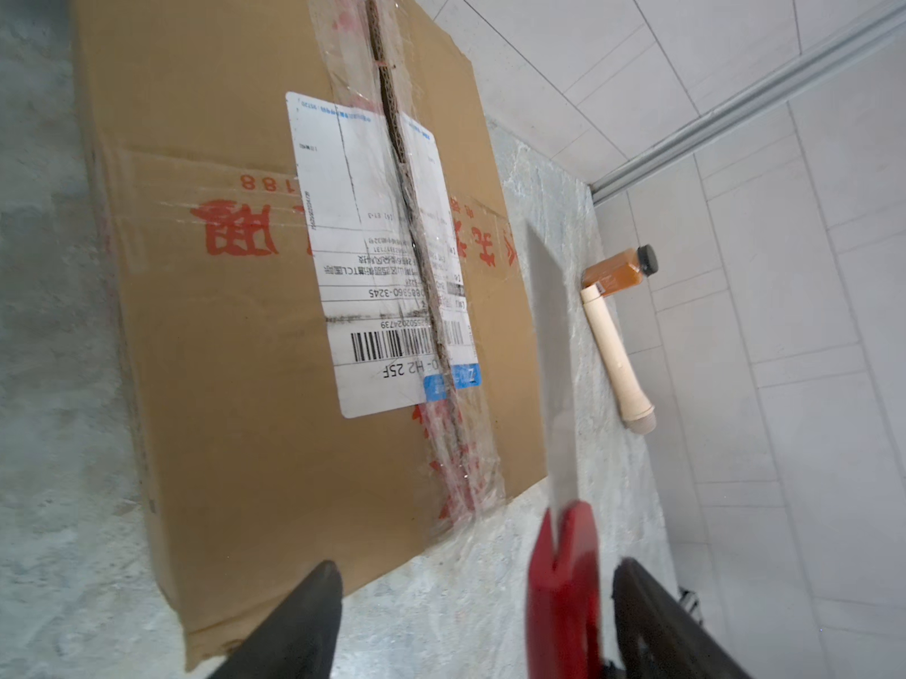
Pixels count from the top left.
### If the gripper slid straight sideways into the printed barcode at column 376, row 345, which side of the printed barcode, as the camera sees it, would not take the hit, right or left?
left

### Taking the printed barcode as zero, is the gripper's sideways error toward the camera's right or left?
right

